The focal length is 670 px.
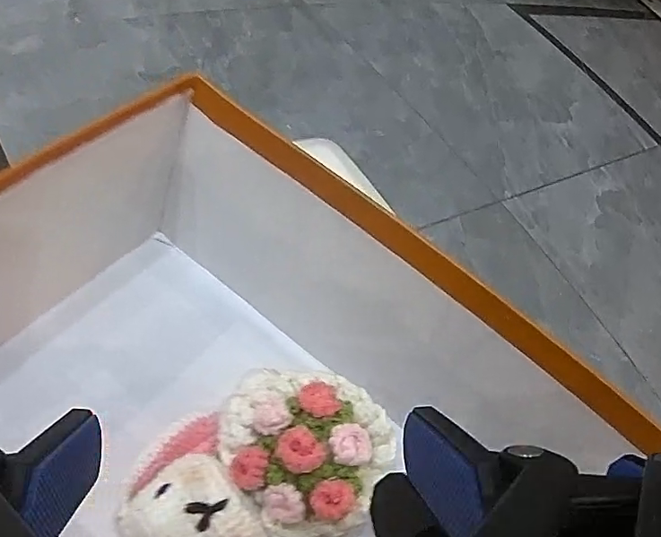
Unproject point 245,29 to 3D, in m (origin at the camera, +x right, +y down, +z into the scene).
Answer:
(-0.168, -0.494, 1.315)

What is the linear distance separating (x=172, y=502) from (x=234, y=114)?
0.169m

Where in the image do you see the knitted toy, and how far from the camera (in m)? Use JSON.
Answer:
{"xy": [239, 503], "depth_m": 0.238}

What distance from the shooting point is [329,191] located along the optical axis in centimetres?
28.9

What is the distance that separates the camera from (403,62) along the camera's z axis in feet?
4.705

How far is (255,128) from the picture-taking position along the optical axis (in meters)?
0.292

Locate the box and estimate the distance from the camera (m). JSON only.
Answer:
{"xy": [478, 292], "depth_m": 0.275}

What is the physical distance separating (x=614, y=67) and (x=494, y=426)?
1940 millimetres

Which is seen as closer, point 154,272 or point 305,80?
point 154,272

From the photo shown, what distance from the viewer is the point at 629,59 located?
6.692ft

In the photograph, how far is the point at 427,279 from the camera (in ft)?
0.936

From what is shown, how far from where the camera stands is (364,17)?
151.8cm

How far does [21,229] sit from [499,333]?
20.4 cm

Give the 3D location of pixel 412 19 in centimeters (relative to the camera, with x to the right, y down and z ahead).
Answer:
(21.4, -62.1, 159.7)

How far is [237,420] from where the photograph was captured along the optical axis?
0.253 m

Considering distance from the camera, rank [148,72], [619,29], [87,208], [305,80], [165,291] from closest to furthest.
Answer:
1. [87,208]
2. [165,291]
3. [148,72]
4. [305,80]
5. [619,29]

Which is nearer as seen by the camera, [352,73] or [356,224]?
[356,224]

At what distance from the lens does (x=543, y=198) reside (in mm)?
1280

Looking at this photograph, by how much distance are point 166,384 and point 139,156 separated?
11.1 cm
